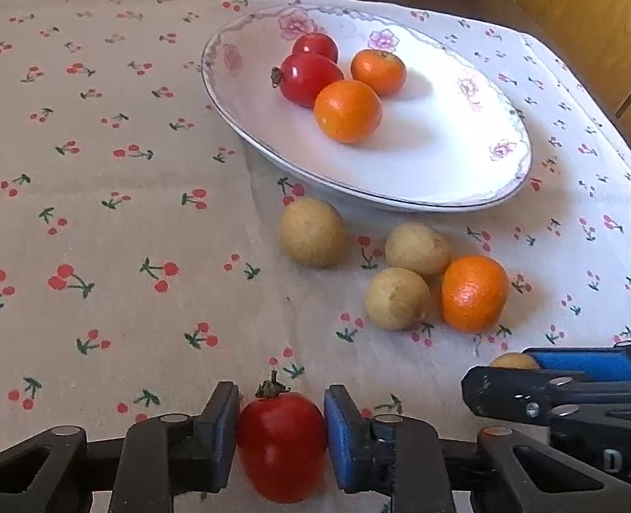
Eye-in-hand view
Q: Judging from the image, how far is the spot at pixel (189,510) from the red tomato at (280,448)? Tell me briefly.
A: Just about 0.045 metres.
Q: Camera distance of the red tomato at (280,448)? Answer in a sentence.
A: It's roughly 0.131 metres from the lens.
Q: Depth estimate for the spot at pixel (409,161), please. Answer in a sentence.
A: The camera is 0.267 metres from the spot at pixel (409,161).
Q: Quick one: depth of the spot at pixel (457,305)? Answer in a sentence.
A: I'd estimate 0.200 metres.
